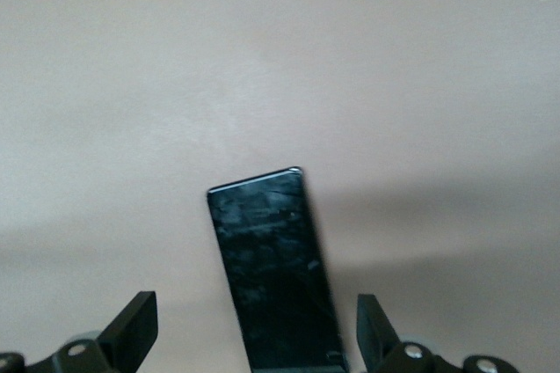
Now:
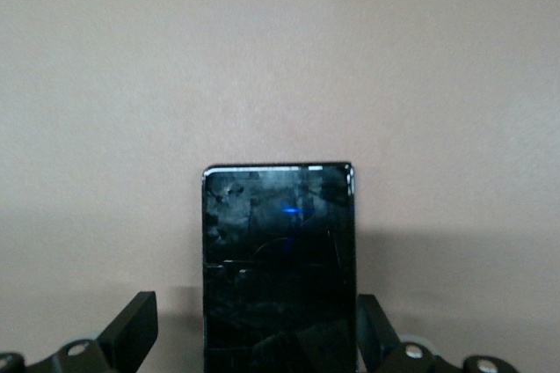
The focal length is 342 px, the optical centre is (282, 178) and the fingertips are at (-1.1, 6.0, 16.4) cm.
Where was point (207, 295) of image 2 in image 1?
[228, 272]
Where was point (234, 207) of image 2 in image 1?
[229, 212]
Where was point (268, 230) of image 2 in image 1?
[255, 222]
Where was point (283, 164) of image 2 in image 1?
[254, 178]
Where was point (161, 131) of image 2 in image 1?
[173, 172]
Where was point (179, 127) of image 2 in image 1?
[183, 166]
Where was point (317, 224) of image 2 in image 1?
[285, 211]
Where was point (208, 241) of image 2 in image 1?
[220, 237]
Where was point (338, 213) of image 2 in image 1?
[295, 201]
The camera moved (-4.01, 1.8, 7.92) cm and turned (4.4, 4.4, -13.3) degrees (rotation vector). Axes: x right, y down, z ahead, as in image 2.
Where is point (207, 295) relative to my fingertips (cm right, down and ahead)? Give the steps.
Match in image 1: (228, 272)
Lens distortion: small
Corrected for the turn = (228, 272) rotated by (-4.4, -4.4, 13.3) degrees = (175, 284)
Parallax in x = 175 - 207 = -32 px
Pixels from centre = 175 - 282 = -107 px
Depth = (focal length * move right - pixels from centre * move ahead) / parallax = (342 * (-4.01) - (-107) * 7.92) / (-32) = (-1371.42 - (-847.44)) / (-32) = -523.98 / (-32) = 16.4 cm
Right of the camera = (x - centre x) * depth / focal length = (207 - 282) * 16.4 / 342 = -3.6 cm
Down from the camera = (y - centre y) * depth / focal length = (295 - 178) * 16.4 / 342 = 5.6 cm
Offset = (right, down, depth) - fingertips = (-3.6, 5.6, 16.4) - (-1.1, 6.0, 16.4) = (-2.5, -0.4, 0.0) cm
Is that point where the fingertips would close? maybe
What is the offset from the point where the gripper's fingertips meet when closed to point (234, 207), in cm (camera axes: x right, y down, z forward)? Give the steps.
Match in image 1: (229, 212)
Lens distortion: small
Corrected for the turn = (229, 212) rotated by (-4.4, -4.4, 13.3) degrees = (192, 223)
Parallax in x = 192 - 234 = -42 px
Pixels from centre = 192 - 282 = -90 px
Depth = (focal length * move right - pixels from centre * move ahead) / parallax = (342 * (-4.01) - (-90) * 7.92) / (-42) = (-1371.42 - (-712.8)) / (-42) = -658.62 / (-42) = 15.7 cm
Right of the camera = (x - centre x) * depth / focal length = (234 - 282) * 15.7 / 342 = -2.2 cm
Down from the camera = (y - centre y) * depth / focal length = (207 - 178) * 15.7 / 342 = 1.3 cm
Offset = (right, down, depth) - fingertips = (-2.2, 1.3, 15.7) - (-1.1, 6.0, 16.4) = (-1.1, -4.7, -0.7) cm
Is that point where the fingertips would close? no
